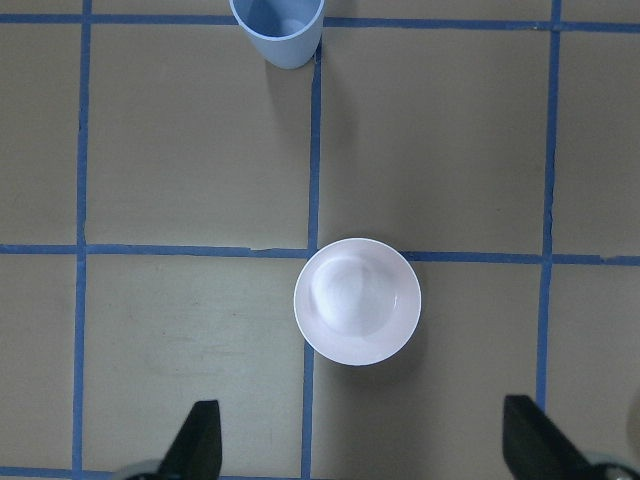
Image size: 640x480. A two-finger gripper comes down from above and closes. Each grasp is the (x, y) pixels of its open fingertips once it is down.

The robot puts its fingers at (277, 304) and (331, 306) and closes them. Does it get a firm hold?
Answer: Yes

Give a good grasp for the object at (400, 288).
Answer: [[276, 305], [333, 309]]

